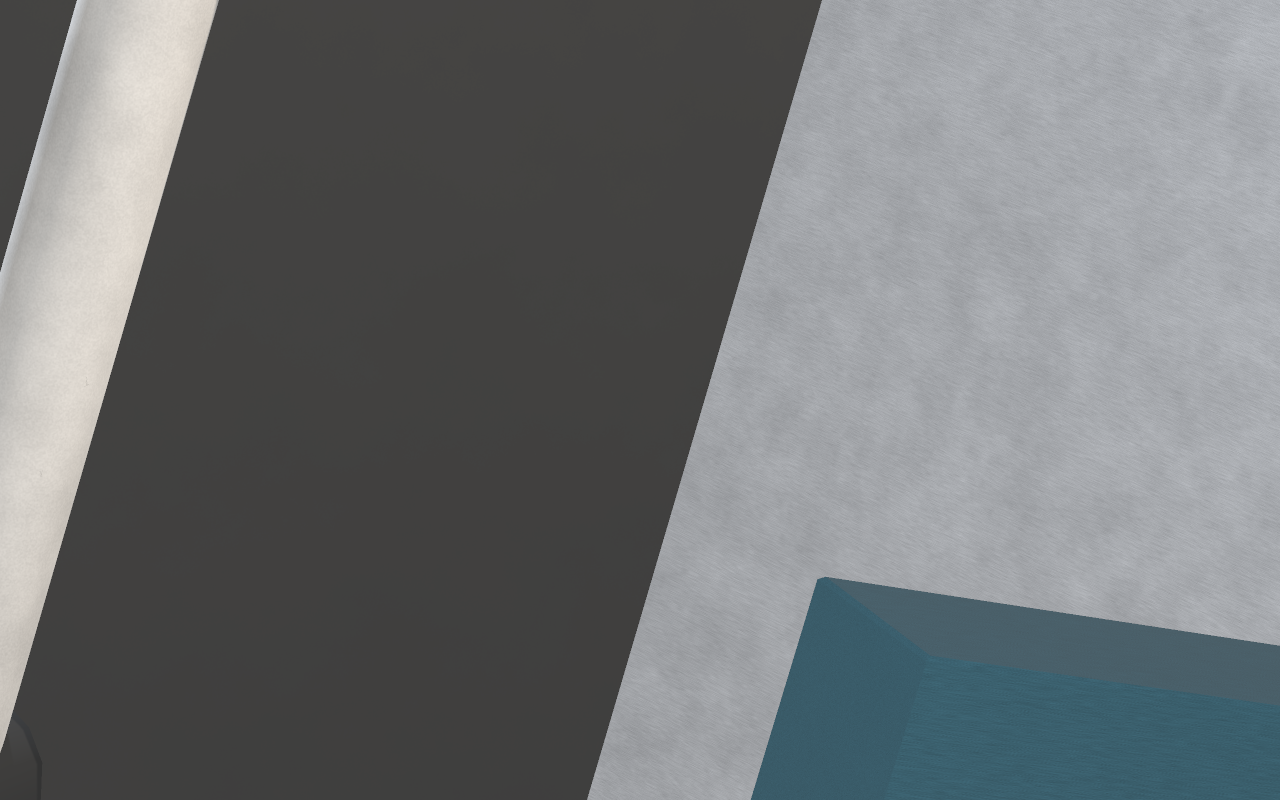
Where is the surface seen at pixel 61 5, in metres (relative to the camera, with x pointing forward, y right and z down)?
(1.612, -0.223, -0.152)

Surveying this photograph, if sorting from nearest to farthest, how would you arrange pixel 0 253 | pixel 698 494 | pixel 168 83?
pixel 168 83 → pixel 0 253 → pixel 698 494

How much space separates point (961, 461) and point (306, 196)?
2.289 metres

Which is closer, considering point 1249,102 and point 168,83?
point 168,83

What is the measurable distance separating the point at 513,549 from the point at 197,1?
0.566 m

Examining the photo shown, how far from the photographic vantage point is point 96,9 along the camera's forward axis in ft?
4.067

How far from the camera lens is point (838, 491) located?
401.1cm

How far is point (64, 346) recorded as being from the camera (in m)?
1.258

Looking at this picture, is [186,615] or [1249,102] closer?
[186,615]

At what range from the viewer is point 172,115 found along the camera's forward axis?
4.106 ft

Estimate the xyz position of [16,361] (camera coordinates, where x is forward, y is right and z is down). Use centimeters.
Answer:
(126.0, -18.8, -1.2)

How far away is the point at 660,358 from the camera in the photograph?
177.3 centimetres

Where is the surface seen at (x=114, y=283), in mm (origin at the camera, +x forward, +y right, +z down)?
(1260, -158, -35)

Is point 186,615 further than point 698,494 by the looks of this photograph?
No

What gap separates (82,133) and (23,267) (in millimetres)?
46

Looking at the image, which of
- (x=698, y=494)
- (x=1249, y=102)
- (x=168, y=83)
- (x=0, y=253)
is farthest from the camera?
(x=698, y=494)

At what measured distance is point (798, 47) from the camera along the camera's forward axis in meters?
1.754

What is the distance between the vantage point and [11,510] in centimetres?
126.9

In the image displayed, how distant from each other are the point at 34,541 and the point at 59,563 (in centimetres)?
41.2

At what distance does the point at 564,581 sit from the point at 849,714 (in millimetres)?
1344

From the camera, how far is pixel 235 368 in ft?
5.547

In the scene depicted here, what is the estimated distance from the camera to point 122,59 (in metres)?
1.238

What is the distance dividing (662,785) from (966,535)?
1.448ft
